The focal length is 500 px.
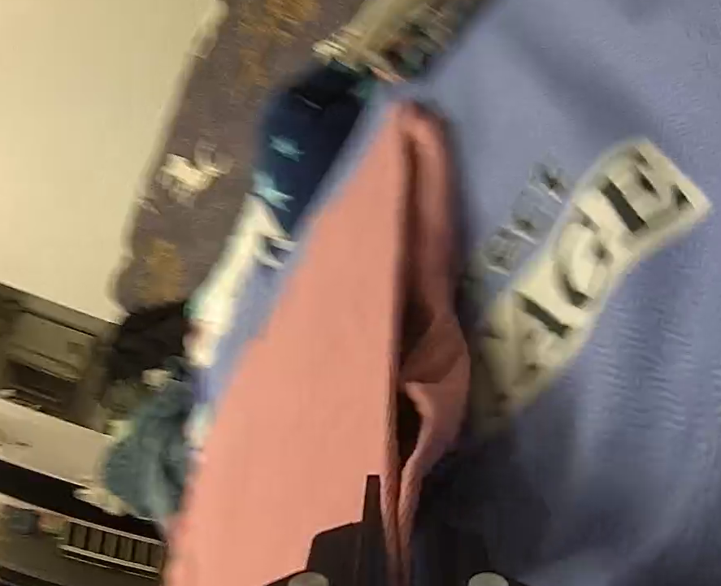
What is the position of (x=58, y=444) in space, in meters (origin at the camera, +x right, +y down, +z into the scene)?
(-2.149, 0.976, 2.926)

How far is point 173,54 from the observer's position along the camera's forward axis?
1.305 m

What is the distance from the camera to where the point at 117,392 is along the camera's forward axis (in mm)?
1495

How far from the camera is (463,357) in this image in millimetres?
156

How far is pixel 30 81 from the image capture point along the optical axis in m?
1.330

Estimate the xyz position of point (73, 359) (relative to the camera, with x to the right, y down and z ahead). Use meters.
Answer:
(-2.557, 0.507, 3.885)

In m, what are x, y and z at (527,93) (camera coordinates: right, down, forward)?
(0.069, -0.087, 0.193)

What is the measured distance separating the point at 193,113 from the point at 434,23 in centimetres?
121.2

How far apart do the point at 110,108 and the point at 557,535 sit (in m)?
1.712

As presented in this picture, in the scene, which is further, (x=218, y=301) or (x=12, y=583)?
(x=12, y=583)

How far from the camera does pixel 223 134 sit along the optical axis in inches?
50.70

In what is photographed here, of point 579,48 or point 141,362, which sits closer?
point 579,48

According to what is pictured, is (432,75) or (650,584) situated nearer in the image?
(650,584)

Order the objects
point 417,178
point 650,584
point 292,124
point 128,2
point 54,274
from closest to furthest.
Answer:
1. point 650,584
2. point 417,178
3. point 292,124
4. point 128,2
5. point 54,274

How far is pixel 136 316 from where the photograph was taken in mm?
1530

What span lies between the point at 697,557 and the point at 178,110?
60.92 inches

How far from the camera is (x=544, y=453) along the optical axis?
11.7 centimetres

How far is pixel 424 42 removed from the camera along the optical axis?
0.304 m

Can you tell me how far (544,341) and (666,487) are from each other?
5.8 cm

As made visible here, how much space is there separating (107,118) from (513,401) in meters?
1.692

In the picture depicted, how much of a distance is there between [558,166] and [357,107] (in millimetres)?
332

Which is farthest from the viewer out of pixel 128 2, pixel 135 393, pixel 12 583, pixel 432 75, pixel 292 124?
pixel 12 583

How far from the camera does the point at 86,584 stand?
3550 millimetres
